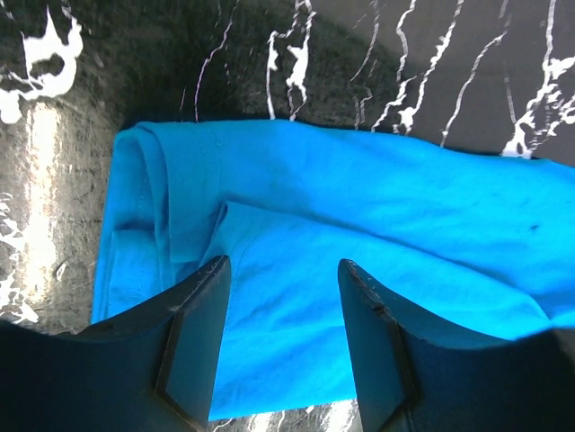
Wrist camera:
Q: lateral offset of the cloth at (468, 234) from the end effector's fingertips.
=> right by 11.4 cm
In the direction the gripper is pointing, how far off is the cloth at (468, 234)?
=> approximately 5.3 cm
